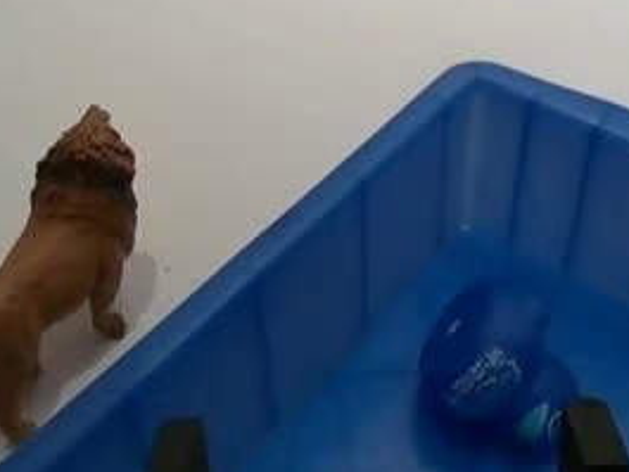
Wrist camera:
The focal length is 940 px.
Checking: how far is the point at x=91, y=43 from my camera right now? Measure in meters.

0.45 meters

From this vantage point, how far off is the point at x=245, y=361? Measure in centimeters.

26 centimeters

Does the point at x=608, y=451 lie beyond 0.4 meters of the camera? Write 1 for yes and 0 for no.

0

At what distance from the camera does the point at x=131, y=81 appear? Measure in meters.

0.43 meters

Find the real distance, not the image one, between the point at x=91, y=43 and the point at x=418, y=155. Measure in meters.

0.22 meters

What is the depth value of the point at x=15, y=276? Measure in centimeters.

27 centimeters

